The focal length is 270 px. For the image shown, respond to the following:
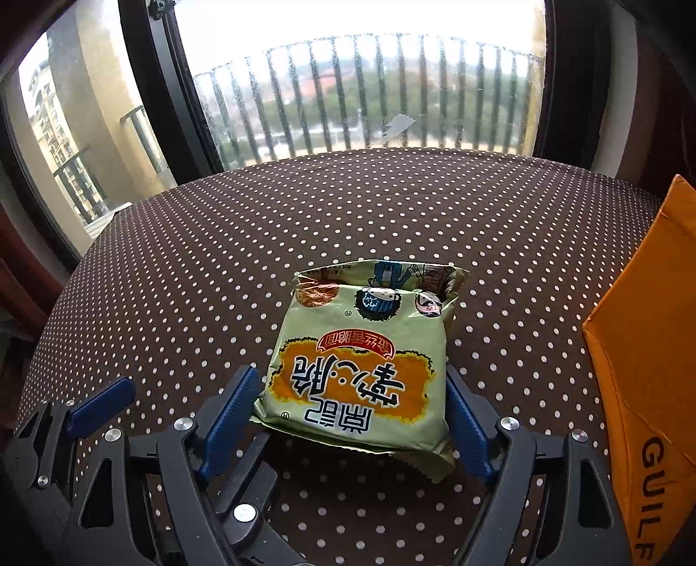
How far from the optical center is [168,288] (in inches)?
7.50

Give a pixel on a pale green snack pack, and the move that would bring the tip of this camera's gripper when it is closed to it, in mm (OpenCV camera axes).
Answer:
(361,370), offset (4, -11, -32)

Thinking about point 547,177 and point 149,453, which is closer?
point 149,453

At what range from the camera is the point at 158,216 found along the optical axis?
28.0 cm

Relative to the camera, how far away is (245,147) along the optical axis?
1.514ft

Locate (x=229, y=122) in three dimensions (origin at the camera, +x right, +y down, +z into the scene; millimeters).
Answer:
(-232, -351, 407)

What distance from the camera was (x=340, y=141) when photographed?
46.5 cm

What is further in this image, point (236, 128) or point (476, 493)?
point (236, 128)

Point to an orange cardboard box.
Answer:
[644, 370]

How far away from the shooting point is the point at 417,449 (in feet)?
0.28

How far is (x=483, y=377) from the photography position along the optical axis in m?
0.12

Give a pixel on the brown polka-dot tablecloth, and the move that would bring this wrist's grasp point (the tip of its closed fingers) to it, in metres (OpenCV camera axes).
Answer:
[217,261], offset (-0.106, -0.068, 0.070)

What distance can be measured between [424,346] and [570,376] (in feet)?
0.33

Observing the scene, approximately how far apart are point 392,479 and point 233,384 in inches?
3.11

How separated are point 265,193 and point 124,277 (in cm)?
18.1

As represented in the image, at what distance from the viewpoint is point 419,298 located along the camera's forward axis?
108 millimetres

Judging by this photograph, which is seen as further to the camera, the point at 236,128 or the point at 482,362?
the point at 236,128

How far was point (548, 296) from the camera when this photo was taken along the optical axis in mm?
142

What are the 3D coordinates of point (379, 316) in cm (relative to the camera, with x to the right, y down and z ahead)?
(1.3, 0.6, 10.6)

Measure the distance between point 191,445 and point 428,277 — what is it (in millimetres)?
114
